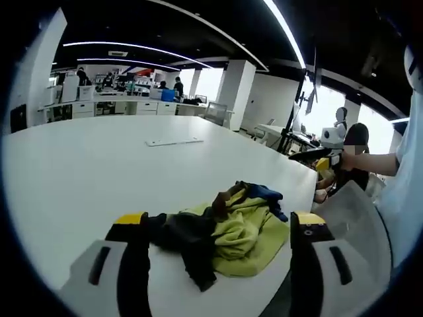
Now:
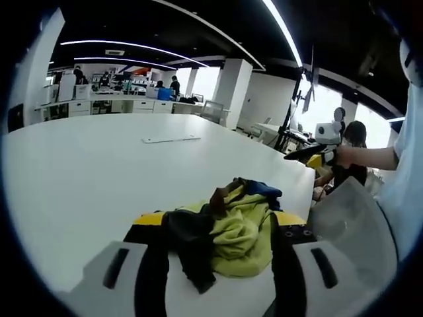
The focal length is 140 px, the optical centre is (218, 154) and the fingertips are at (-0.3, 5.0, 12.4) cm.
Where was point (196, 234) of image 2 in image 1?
[199, 235]
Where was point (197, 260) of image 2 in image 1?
[199, 260]
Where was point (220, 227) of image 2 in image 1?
[221, 229]
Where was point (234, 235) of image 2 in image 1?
[235, 237]
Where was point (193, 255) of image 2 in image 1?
[196, 256]
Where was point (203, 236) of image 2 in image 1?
[205, 238]
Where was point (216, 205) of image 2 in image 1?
[218, 208]
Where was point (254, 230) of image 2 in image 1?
[253, 233]
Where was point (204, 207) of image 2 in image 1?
[207, 210]
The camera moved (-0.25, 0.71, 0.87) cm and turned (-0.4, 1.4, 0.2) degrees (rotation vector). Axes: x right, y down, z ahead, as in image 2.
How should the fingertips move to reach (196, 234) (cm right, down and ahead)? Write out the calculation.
In image 1: (199, 235)
Lens distortion: too large to triangulate
Depth by eye ≈ 16.7 cm
Right of the camera ≈ -2.9 cm
Down from the camera ≈ 10.8 cm
Offset = (right, down, depth) − fingertips = (-2.9, 10.8, 16.7) − (-0.3, 5.0, 12.4) = (-2.6, 5.8, 4.3) cm
Is that point where the fingertips would close? no
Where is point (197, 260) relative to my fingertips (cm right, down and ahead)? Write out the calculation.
In image 1: (199, 260)
Lens distortion: too large to triangulate
Depth by eye ≈ 14.7 cm
Right of the camera ≈ -2.8 cm
Down from the camera ≈ 14.3 cm
Offset = (right, down, depth) − fingertips = (-2.8, 14.3, 14.7) − (-0.3, 5.0, 12.4) = (-2.5, 9.3, 2.3) cm
Is that point where the fingertips would close? no
